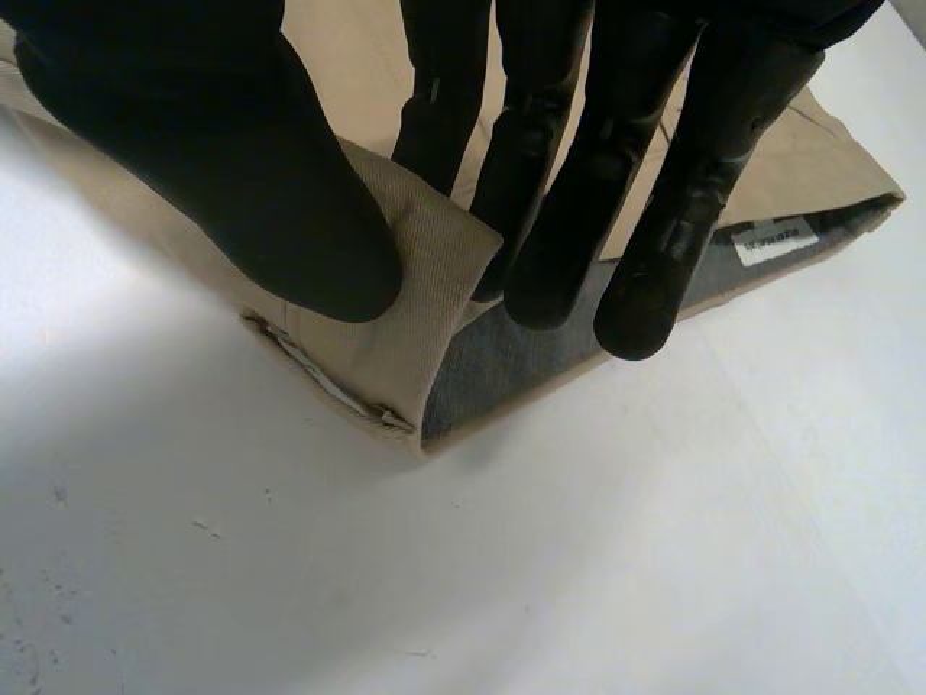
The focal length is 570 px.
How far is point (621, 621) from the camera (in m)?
0.177
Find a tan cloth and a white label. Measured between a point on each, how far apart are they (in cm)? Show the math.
Tan cloth: pixel (821, 174), depth ~ 32.2 cm
White label: pixel (770, 239), depth ~ 29.2 cm
Gap in the image plane ~ 6.3 cm
Depth gap = 32.2 - 29.2 = 3.0 cm
Straight-line distance = sqrt(gap in the image plane**2 + depth gap**2) = sqrt(6.3**2 + 3.0**2) = 7.0 cm
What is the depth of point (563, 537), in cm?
17.9
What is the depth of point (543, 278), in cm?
12.3
